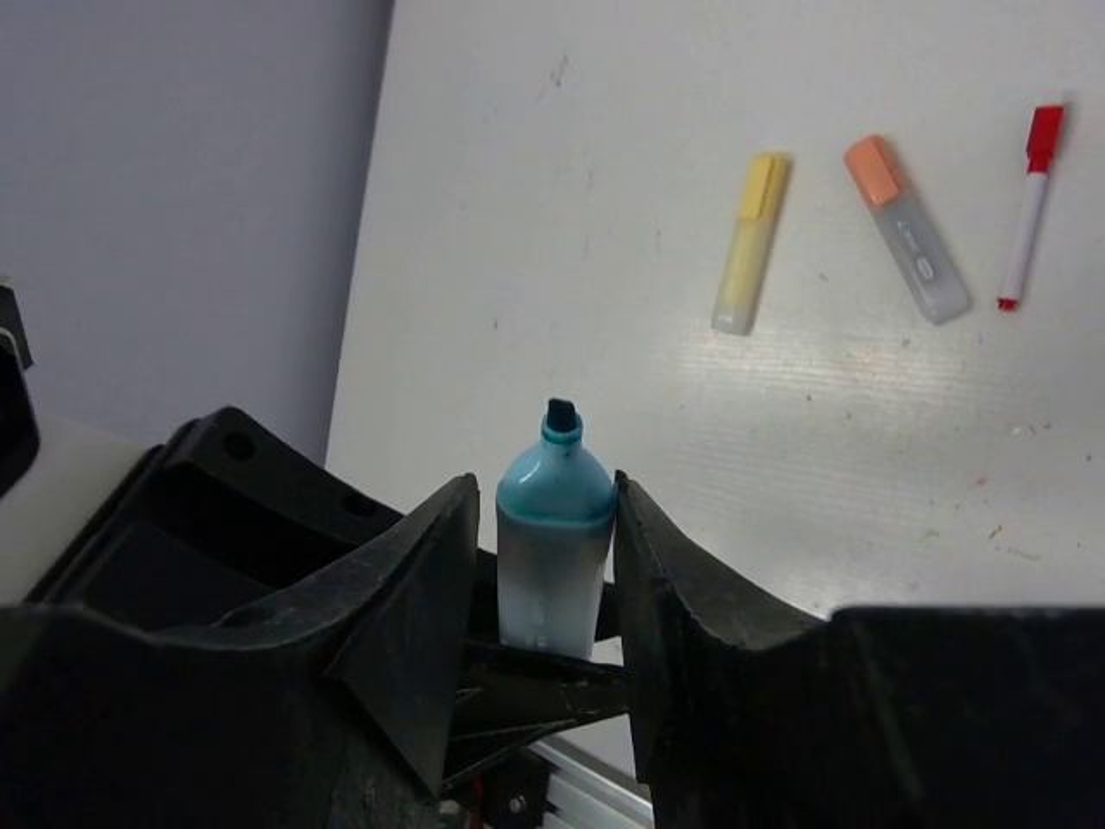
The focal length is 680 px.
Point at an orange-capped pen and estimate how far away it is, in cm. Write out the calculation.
Position in the image: (907, 254)
Endpoints: (862, 141), (953, 319)
Apparent span = √((953 - 862)² + (319 - 141)²) = 200 px
Real span ≈ 11.8 cm
Distance = focal length × real span / apparent span = 680 × 11.8 / 200 = 40.1 cm
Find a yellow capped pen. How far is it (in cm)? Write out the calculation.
Position in the image: (751, 242)
Endpoints: (728, 333), (773, 152)
Apparent span = √((773 - 728)² + (333 - 152)²) = 187 px
Real span ≈ 11.8 cm
Distance = focal length × real span / apparent span = 680 × 11.8 / 187 = 42.9 cm
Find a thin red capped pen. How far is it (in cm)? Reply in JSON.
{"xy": [1028, 204], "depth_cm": 35.3}
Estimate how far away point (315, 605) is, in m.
0.080
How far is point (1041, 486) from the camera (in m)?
0.346
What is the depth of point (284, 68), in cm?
68.3
